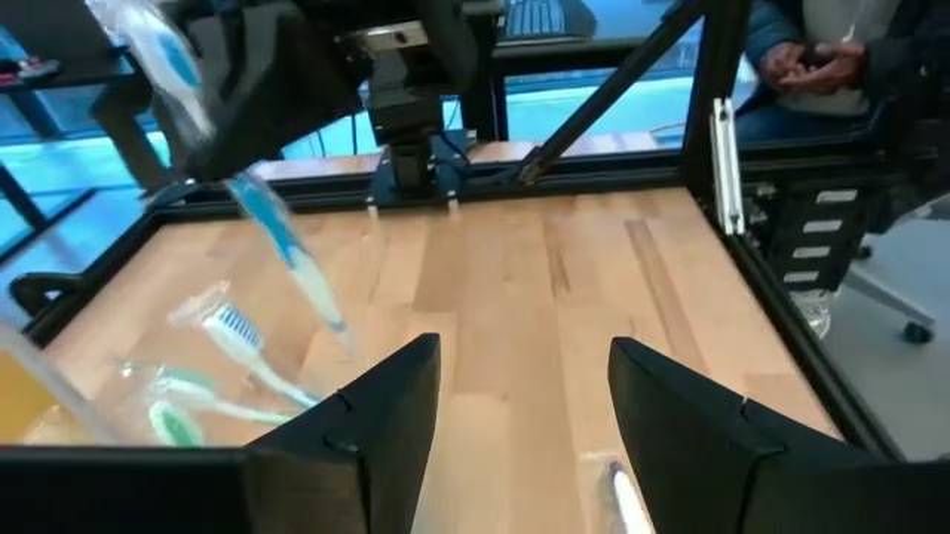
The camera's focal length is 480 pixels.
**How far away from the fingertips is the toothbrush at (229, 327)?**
16.6 cm

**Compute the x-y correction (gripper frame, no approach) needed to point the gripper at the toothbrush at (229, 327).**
left 12.5 cm / down 4.3 cm

